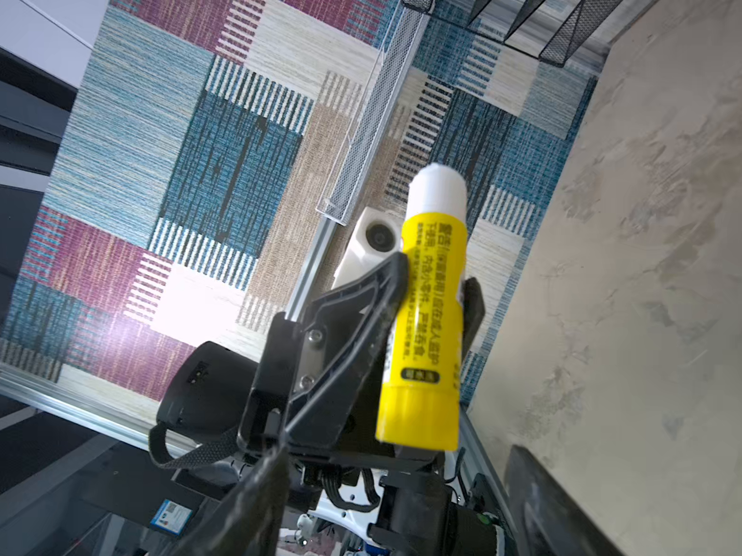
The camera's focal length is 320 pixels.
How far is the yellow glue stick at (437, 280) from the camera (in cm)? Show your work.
Actual size ≈ 8.9 cm
Edge pixels: (415, 447), (452, 169)
Size in pixels = sqrt((452 - 415)^2 + (447 - 169)^2) = 280 px
Distance = focal length * actual size / size in pixels = 320 * 8.9 / 280 = 10.2 cm
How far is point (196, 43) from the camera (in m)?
0.63
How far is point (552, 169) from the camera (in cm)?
67.8
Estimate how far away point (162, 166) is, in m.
0.64
